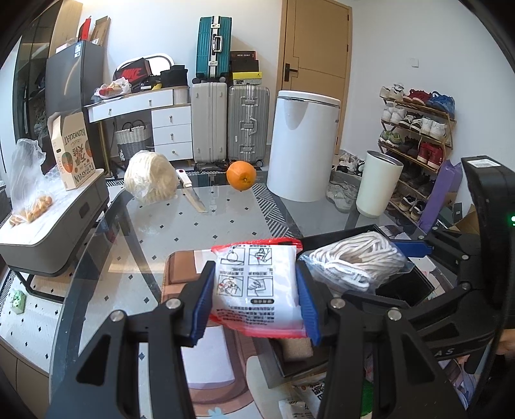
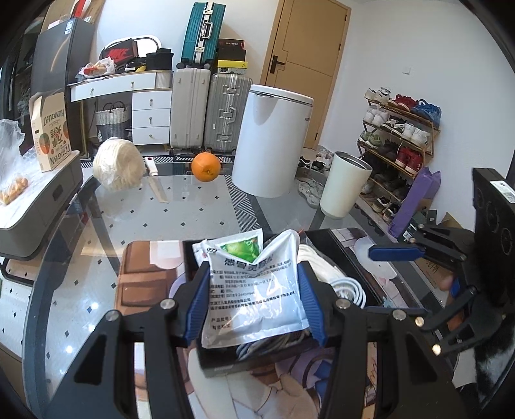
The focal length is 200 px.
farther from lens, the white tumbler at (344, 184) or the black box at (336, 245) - The white tumbler.
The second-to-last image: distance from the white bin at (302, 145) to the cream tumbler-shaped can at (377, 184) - 6.5 in.
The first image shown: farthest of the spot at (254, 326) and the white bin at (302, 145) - The white bin at (302, 145).
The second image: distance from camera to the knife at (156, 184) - 14.9 in.
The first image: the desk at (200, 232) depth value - 12.1 in.
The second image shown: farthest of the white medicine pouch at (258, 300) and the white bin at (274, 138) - The white bin.
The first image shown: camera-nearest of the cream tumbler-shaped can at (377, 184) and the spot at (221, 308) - The spot at (221, 308).
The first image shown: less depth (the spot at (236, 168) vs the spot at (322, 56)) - The spot at (236, 168).
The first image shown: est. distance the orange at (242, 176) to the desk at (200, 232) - 5.9 in.
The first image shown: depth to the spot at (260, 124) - 60.8 in.
